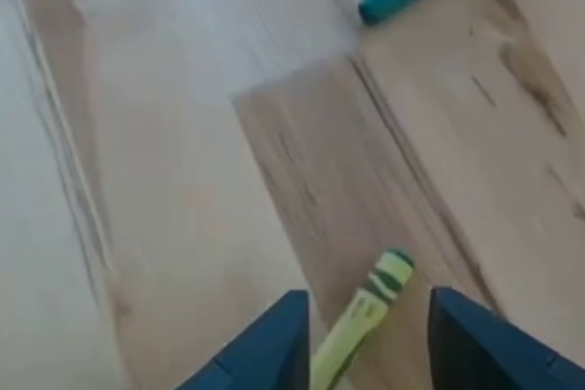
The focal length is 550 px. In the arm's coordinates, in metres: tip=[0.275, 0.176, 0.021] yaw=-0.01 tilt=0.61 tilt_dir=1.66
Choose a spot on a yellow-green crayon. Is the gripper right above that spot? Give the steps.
Yellow-green crayon: pixel (355, 325)
Spot straight below the gripper: (363, 320)
Error right in the picture ≈ -0.002 m
Error up in the picture ≈ -0.002 m
Picture right, in the arm's axes = (cos(yaw), sin(yaw)) = (cos(-0.01), sin(-0.01)) = (1.000, -0.010)
Picture up, in the arm's axes = (-sin(yaw), cos(yaw)) = (0.010, 1.000)
Move = error right × picture right + error up × picture up = -0.002 × (1.000, -0.010) + (-0.002) × (0.010, 1.000) = (-0.002, -0.002) m
New position = tip + move = (0.275, 0.176) + (-0.002, -0.002) = (0.273, 0.174) m
Length of the move = √((-0.002)² + (-0.002)²) = 0.003 m
Lined up (within 0.02 m)? 0.003 < 0.02, so yes
